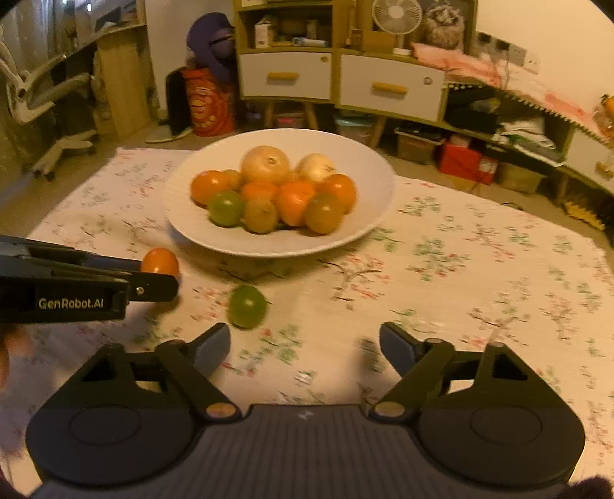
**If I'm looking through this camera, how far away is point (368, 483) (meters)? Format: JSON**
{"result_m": 0.04}

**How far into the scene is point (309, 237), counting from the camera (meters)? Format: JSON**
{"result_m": 0.21}

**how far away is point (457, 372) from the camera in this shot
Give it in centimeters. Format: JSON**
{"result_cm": 8}

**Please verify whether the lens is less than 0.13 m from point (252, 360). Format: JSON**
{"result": false}

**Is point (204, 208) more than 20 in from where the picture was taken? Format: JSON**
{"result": false}

